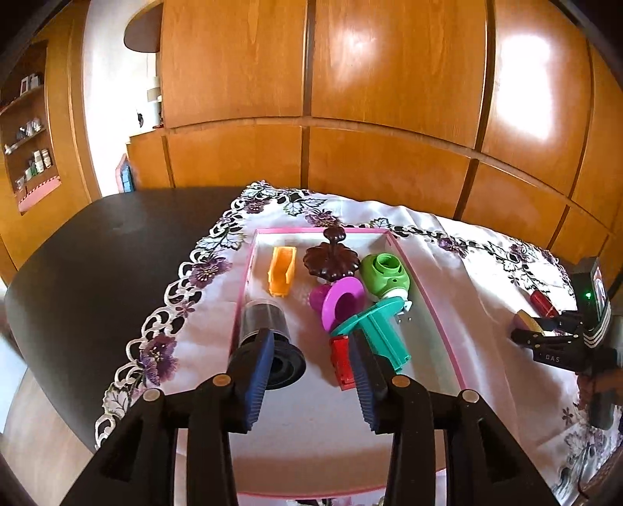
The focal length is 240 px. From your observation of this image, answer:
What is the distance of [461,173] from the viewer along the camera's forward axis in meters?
0.43

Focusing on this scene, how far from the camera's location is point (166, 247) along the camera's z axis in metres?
0.34

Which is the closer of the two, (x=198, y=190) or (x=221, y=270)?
(x=221, y=270)

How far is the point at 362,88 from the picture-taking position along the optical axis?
0.36m

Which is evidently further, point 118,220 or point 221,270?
point 118,220

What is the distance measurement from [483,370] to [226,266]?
0.34 meters

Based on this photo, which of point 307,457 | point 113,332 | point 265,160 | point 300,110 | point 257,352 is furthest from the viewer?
point 265,160

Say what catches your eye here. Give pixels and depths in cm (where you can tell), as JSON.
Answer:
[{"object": "canister", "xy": [261, 323]}, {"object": "tray", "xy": [425, 288]}, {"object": "spool", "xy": [343, 302], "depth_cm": 22.3}, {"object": "tablecloth", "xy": [203, 311], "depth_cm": 24.4}]

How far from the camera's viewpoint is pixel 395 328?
0.23 metres

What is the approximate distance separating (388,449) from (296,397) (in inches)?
3.47

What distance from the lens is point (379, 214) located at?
427 millimetres

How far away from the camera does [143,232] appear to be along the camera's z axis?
378mm

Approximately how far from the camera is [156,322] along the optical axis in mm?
229

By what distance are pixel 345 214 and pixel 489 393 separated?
359 mm

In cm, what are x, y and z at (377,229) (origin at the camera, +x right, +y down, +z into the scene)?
(9.4, -5.9, 32.4)

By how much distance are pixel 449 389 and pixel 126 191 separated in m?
0.98

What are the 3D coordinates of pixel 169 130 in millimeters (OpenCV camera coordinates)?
(-373, -374, 473)

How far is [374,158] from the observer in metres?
0.46
